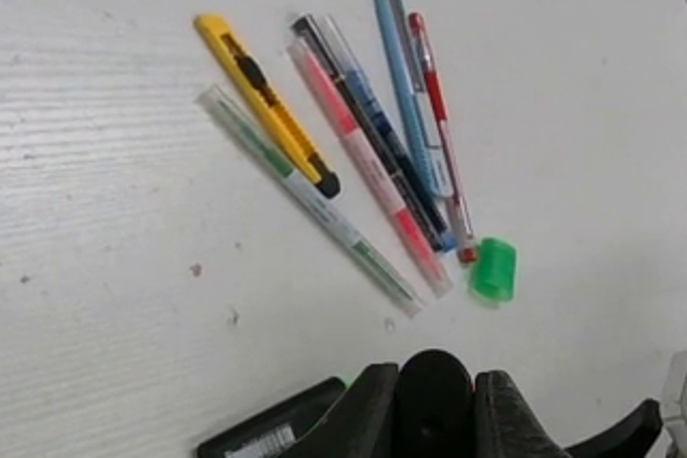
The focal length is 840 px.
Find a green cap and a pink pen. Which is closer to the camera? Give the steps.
Green cap: pixel (495, 270), depth ~ 48.5 cm
Pink pen: pixel (319, 82), depth ~ 42.8 cm
Comparison: 42.8 < 48.5
Closer: pink pen
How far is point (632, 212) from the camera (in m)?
0.633
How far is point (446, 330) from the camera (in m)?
0.464
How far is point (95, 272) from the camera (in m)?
0.329
